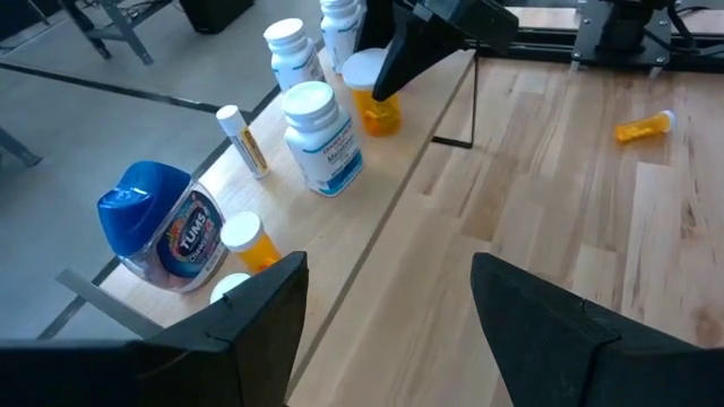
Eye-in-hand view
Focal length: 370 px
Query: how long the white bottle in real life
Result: ~91 millimeters
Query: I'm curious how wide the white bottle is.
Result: ~54 millimeters
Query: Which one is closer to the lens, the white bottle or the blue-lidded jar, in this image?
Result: the blue-lidded jar
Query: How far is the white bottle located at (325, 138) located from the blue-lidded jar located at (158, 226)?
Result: ~129 millimeters
